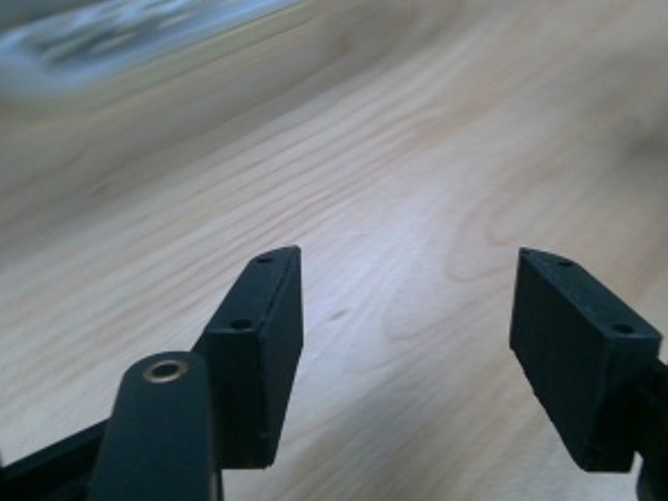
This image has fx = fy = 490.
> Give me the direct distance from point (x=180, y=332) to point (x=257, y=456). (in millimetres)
73 millimetres
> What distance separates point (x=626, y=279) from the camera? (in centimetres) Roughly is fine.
15 centimetres
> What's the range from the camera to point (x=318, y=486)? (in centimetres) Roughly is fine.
12 centimetres
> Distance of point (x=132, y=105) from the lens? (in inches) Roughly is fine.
8 inches
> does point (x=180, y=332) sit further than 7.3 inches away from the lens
no
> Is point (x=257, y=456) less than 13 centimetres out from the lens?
yes
